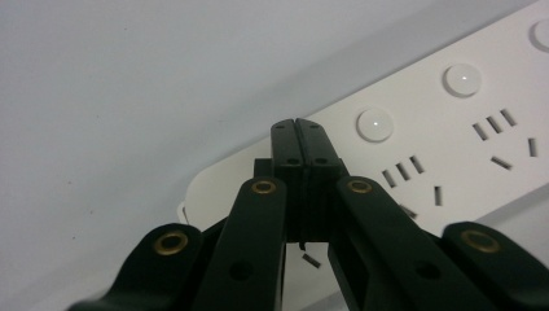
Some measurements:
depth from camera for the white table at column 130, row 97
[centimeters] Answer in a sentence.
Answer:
The white table at column 130, row 97 appears at a camera distance of 17.2 centimeters.
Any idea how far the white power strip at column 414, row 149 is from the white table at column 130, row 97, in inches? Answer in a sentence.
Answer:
The distance of the white power strip at column 414, row 149 from the white table at column 130, row 97 is about 6.3 inches.
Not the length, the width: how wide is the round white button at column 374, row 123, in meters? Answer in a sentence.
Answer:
The true width of the round white button at column 374, row 123 is 0.015 meters.
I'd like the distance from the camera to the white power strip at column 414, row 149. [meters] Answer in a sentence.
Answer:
The white power strip at column 414, row 149 has a depth from the camera of 0.116 meters.
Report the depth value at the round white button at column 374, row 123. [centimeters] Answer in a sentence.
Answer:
The z-distance from the camera to the round white button at column 374, row 123 is 11.8 centimeters.
